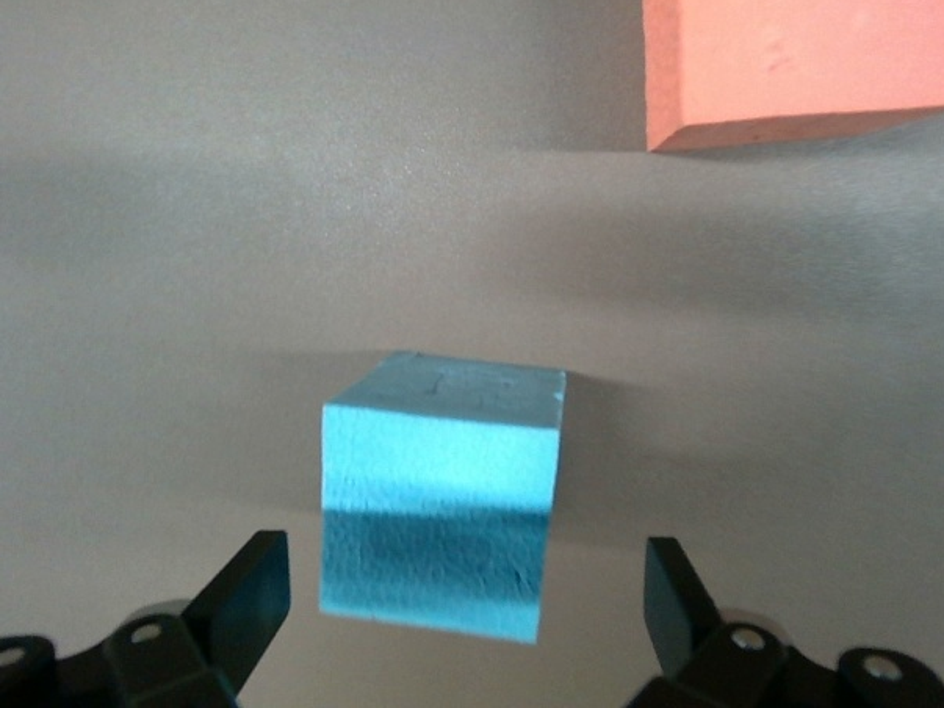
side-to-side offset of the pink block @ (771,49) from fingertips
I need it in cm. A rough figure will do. 7 right
